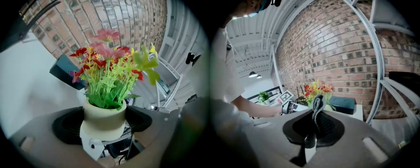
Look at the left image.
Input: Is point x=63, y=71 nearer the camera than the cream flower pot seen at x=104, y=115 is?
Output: No
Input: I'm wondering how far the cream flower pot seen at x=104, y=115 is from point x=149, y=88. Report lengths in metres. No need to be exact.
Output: They're about 0.74 metres apart.
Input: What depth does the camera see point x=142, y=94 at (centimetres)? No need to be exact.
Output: 76 centimetres, roughly.
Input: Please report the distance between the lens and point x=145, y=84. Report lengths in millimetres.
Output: Estimated at 574 millimetres.
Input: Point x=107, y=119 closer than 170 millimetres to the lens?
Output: Yes
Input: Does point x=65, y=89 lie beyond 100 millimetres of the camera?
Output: Yes
